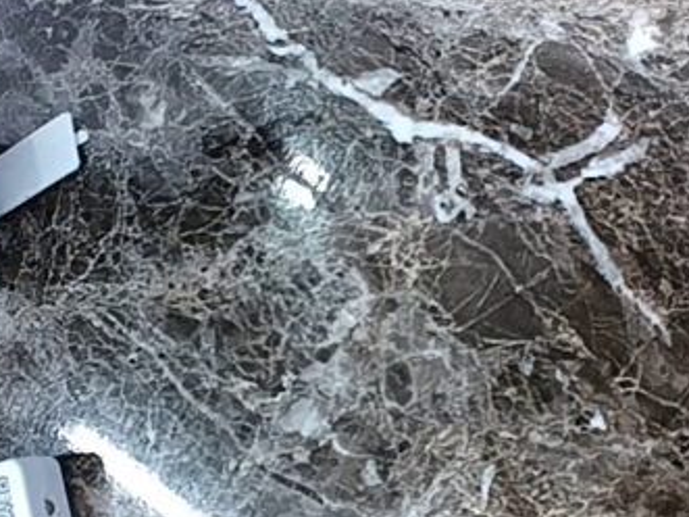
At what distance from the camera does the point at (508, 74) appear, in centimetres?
18.7 cm.
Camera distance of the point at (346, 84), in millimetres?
203 mm.
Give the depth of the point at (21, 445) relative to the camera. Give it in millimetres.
225 mm.
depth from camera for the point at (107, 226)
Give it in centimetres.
22.6 cm.
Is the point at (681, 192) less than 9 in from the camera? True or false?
True.
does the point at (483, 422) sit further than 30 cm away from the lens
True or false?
False.
